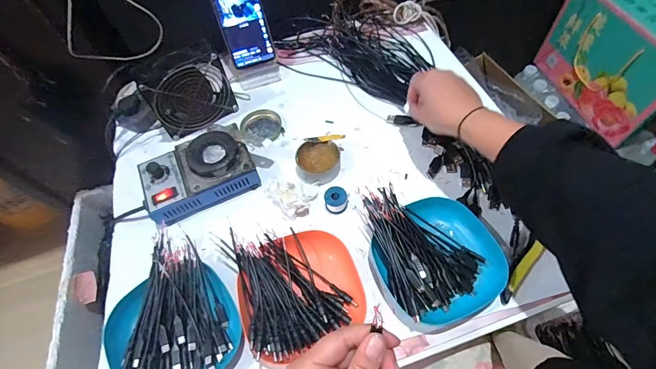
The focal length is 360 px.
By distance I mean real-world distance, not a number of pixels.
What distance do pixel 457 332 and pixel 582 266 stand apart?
0.502 feet

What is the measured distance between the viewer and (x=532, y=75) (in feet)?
3.22

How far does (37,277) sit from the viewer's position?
1.17m

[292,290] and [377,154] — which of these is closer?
[292,290]

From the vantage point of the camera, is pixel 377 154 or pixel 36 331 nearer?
pixel 377 154

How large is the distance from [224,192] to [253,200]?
41mm

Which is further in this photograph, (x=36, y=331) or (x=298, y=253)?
(x=36, y=331)

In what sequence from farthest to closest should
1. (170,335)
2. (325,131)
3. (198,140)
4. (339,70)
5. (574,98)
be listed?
(574,98), (339,70), (325,131), (198,140), (170,335)

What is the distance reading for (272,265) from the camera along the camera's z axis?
1.378 ft

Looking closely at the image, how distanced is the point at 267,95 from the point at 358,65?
0.550 feet

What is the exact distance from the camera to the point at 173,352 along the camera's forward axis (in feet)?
1.27

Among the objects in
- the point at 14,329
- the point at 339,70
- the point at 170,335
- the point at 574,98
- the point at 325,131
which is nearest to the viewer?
the point at 170,335

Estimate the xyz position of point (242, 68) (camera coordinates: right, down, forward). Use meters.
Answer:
(-0.149, -0.202, 0.620)

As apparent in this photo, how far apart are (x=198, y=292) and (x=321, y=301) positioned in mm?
146

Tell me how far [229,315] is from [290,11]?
21.14 inches

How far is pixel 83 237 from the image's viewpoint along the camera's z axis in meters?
0.84

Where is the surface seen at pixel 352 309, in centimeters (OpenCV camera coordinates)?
(2.8, 14.3, 40.6)

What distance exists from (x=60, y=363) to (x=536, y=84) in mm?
1284

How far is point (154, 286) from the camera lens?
1.338 ft

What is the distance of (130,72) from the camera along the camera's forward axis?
0.50m

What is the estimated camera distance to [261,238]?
16.85 inches

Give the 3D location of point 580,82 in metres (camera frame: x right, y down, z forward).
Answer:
(0.607, -0.245, 0.855)

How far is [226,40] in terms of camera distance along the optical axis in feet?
1.96
